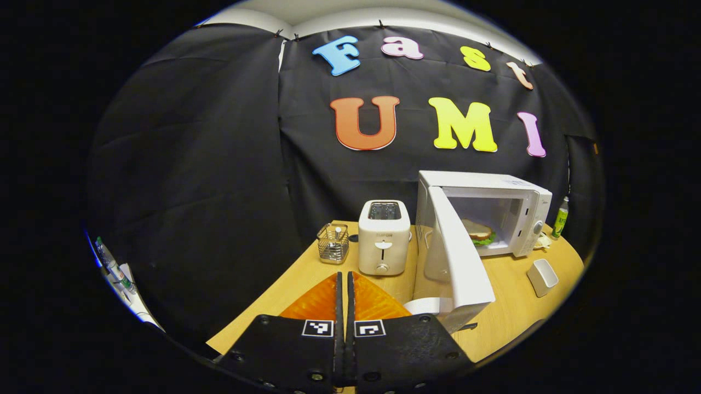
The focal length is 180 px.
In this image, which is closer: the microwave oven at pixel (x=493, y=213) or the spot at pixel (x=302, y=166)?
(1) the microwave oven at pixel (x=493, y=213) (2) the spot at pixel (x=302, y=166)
(1)
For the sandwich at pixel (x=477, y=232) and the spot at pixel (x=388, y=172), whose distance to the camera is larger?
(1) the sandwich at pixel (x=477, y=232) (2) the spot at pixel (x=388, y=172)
(2)
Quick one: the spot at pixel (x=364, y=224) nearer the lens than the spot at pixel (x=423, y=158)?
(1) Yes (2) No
(1)
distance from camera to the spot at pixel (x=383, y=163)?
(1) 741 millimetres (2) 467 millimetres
(1)
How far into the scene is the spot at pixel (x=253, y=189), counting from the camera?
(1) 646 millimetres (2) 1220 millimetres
(1)
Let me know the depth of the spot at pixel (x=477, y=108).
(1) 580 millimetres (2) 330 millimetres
(1)
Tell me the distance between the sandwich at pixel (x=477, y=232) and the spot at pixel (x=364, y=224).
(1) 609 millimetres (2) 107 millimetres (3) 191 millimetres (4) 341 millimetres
(4)
